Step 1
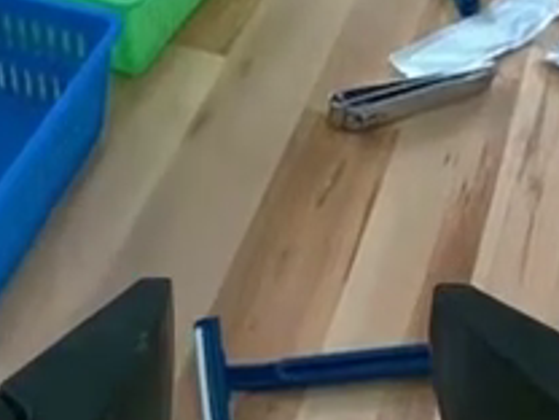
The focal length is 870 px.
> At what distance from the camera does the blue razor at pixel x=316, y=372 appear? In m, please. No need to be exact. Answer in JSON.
{"answer_m": 0.31}
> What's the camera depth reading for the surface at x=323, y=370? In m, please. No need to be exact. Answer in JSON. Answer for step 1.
{"answer_m": 0.31}
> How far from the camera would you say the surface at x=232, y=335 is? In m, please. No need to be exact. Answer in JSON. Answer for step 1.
{"answer_m": 0.32}
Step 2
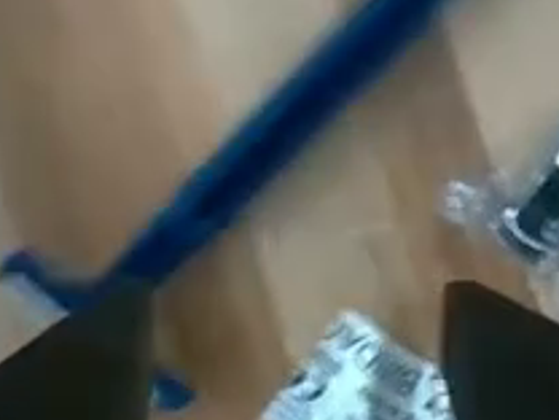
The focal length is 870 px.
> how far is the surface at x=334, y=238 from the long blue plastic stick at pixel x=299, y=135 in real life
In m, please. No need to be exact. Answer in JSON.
{"answer_m": 0.02}
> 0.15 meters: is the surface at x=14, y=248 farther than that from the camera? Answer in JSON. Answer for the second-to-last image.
{"answer": true}
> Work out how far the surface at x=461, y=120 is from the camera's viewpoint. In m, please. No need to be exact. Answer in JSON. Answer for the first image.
{"answer_m": 0.39}
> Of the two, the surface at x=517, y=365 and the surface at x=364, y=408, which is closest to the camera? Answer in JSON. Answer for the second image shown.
{"answer": "surface at x=517, y=365"}
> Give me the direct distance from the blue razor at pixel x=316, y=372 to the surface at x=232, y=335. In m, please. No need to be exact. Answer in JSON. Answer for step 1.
{"answer_m": 0.03}
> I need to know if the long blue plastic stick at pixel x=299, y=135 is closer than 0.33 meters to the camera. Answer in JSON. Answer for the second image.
{"answer": true}
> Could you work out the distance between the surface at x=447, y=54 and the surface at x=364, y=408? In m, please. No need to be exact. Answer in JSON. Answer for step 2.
{"answer_m": 0.06}
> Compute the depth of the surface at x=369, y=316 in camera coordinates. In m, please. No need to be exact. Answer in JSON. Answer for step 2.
{"answer_m": 0.16}
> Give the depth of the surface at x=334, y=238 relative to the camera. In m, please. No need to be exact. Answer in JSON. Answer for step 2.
{"answer_m": 0.16}
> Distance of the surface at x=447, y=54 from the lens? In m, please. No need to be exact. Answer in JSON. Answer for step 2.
{"answer_m": 0.16}
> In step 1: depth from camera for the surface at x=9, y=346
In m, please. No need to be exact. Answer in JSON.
{"answer_m": 0.31}
